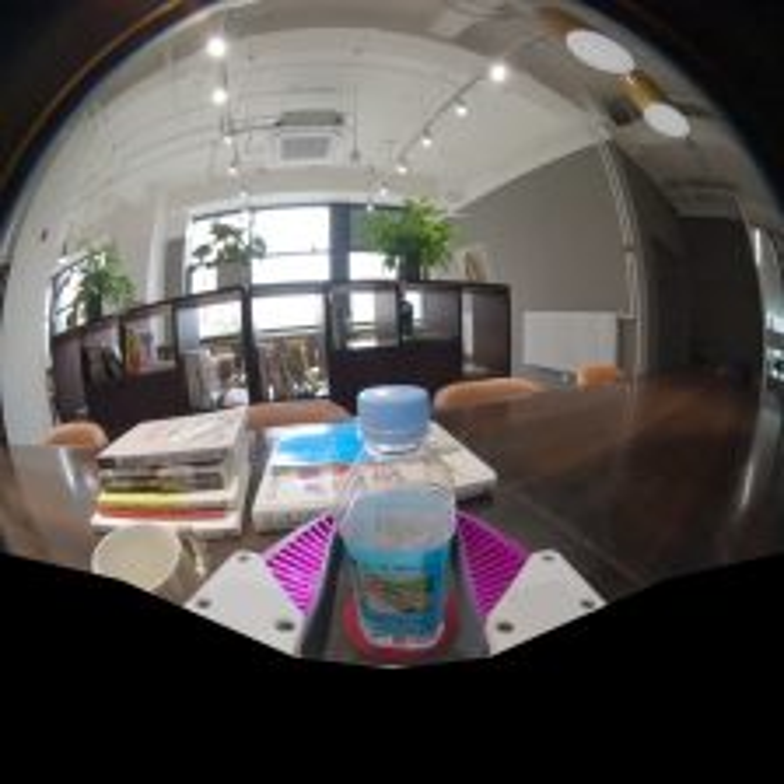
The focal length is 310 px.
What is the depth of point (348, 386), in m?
1.453
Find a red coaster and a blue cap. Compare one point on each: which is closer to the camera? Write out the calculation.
Red coaster: pixel (348, 614), depth ≈ 18.2 cm
Blue cap: pixel (397, 414), depth ≈ 12.5 cm
Comparison: 12.5 < 18.2
Closer to the camera: blue cap
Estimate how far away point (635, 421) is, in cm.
52.5
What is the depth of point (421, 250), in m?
1.584
